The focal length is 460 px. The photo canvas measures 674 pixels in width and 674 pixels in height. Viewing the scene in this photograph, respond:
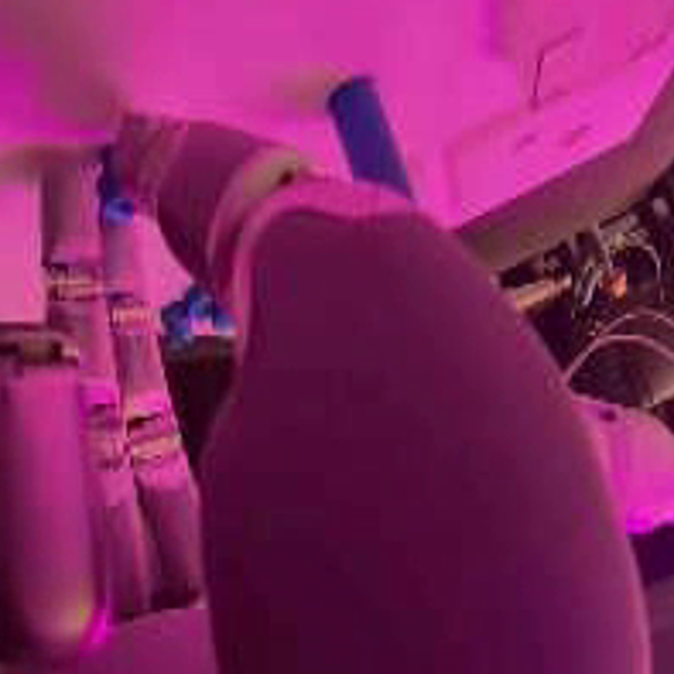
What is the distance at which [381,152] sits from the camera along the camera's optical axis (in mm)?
127

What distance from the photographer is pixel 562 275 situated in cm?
160.7

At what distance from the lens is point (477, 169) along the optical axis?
0.266 meters

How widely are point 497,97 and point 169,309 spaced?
0.207m

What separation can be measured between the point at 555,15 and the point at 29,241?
0.199m

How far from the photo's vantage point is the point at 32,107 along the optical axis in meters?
0.094

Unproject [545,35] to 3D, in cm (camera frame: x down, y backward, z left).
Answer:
(-8.1, -14.2, -7.6)

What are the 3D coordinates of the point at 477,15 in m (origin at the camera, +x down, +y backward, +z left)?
(-0.086, -0.142, -0.051)

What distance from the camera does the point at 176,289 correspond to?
9.90 inches

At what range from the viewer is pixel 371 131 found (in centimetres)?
12.8

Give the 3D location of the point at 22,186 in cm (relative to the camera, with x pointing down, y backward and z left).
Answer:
(-3.9, -11.7, 9.6)

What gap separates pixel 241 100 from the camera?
0.134 metres

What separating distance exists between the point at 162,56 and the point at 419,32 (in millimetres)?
84

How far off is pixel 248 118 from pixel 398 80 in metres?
0.058

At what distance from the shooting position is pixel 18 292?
176 mm

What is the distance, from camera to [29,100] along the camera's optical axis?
0.092 meters
